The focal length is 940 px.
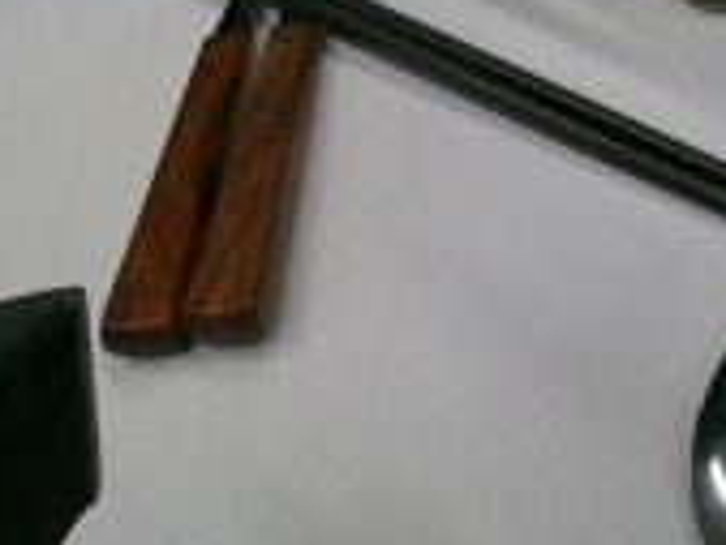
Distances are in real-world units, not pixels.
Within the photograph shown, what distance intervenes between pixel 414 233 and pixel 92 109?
104 millimetres

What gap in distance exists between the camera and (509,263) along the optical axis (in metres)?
0.185

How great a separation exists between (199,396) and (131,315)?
0.067ft

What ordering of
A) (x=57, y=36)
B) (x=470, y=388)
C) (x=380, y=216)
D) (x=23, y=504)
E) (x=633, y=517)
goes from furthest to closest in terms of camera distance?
(x=57, y=36) → (x=380, y=216) → (x=470, y=388) → (x=633, y=517) → (x=23, y=504)

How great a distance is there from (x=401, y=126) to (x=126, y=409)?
89 millimetres

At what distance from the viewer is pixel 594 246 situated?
183 millimetres

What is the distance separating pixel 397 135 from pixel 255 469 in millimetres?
88

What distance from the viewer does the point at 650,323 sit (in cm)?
16.8

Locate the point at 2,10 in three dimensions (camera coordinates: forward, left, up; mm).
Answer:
(297, 111, 81)

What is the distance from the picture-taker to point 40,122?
0.825 ft

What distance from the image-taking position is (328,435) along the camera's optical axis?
16.8 cm

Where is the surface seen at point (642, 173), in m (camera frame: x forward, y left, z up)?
(0.191, -0.059, 0.021)

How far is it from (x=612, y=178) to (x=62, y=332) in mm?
140

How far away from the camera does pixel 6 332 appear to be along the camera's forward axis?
0.251ft

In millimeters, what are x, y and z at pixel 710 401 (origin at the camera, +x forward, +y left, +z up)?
(146, -56, -21)

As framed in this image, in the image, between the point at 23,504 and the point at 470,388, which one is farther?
the point at 470,388

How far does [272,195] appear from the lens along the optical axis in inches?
7.75

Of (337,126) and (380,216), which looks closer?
(380,216)

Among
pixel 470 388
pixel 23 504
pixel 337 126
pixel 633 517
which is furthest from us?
pixel 337 126

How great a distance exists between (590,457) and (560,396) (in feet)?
0.042

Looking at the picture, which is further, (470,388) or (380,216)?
(380,216)

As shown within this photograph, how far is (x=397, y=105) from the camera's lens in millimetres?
225

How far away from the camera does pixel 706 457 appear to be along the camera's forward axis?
14.3cm
